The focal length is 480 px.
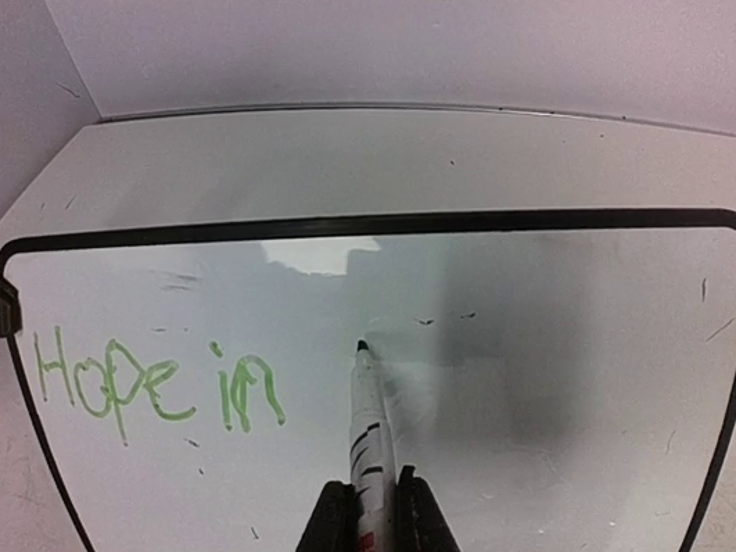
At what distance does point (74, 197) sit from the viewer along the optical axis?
0.560 metres

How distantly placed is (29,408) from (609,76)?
591 millimetres

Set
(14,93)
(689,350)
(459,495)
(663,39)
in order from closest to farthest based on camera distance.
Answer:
(689,350)
(459,495)
(663,39)
(14,93)

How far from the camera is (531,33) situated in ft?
1.505

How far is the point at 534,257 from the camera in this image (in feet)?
0.434

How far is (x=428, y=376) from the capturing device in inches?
5.73

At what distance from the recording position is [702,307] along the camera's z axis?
12.9cm

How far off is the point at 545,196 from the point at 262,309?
0.332m

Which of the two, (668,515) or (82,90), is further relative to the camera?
(82,90)

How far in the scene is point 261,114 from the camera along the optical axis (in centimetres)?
59.4

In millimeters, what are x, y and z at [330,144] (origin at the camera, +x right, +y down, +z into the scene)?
(-42, -145, 514)

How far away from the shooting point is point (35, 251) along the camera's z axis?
0.153m

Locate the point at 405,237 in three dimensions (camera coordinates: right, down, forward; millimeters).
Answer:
(11, -11, 135)

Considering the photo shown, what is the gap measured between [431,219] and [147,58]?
697 millimetres

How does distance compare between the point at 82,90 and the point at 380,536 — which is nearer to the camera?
the point at 380,536

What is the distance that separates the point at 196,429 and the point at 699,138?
1.796 ft

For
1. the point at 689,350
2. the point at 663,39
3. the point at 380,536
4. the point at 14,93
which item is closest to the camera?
the point at 380,536

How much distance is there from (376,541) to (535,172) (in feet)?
1.354

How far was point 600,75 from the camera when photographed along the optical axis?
468 millimetres

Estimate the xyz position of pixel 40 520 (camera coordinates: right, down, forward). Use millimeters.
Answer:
(-252, 191, 277)

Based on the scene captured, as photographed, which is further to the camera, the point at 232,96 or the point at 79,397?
the point at 232,96

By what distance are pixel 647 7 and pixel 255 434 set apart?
0.521m

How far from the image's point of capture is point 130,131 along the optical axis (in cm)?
65.6
